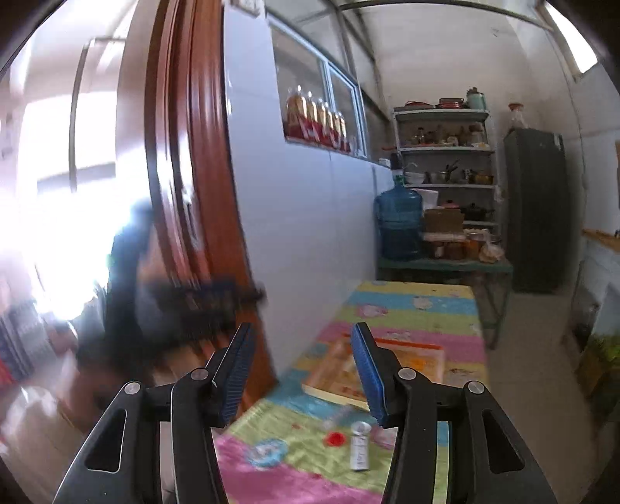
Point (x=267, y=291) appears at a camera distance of 52.6 cm.
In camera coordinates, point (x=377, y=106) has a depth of 174.9 cm.
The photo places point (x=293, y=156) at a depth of 58.6 cm.
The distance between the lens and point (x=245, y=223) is 45.7 cm.
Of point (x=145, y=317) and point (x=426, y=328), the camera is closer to point (x=145, y=317).
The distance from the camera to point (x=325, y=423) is 40.8 cm.
